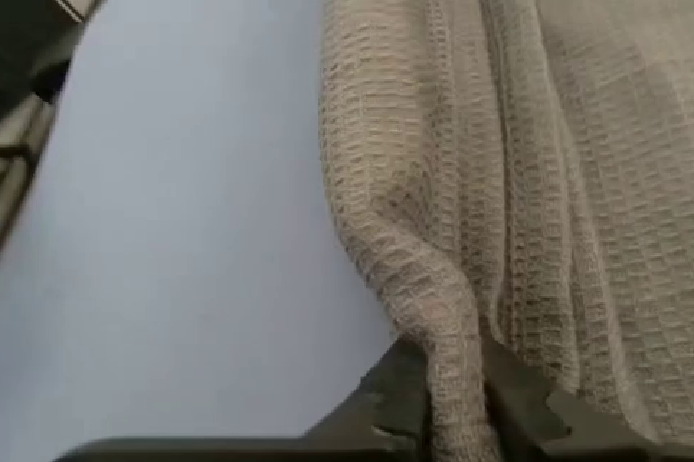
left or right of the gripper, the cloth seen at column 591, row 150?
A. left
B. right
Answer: B.
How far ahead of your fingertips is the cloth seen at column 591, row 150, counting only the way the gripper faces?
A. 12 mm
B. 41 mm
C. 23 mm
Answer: B.
